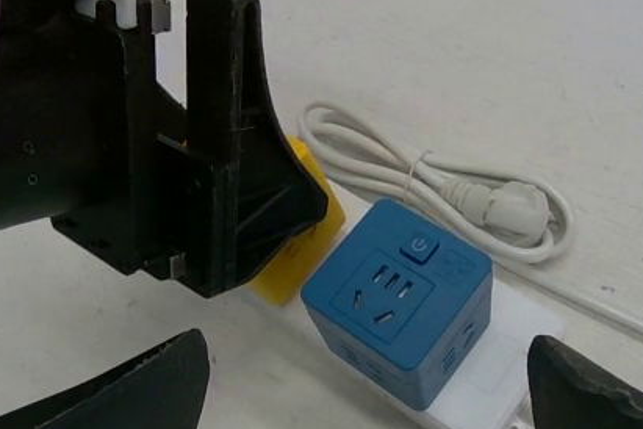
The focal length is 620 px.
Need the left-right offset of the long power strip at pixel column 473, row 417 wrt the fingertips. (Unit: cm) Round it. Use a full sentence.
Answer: The lateral shift required before the jaws line up with the long power strip at pixel column 473, row 417 is 4cm to the right.
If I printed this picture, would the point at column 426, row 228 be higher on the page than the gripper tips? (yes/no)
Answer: Yes.
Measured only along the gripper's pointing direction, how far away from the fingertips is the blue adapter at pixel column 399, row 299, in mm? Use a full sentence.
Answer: To be level with the blue adapter at pixel column 399, row 299, the gripper must still advance 66mm.
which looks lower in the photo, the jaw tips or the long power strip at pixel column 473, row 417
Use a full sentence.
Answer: In the photo, the long power strip at pixel column 473, row 417 appears lower than the jaw tips.
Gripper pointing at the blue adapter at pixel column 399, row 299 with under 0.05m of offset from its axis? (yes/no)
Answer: No.
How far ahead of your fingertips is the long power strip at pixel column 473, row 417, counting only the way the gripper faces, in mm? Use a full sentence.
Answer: Along the tool axis, the long power strip at pixel column 473, row 417 sits beyond the tool tip by 46mm.
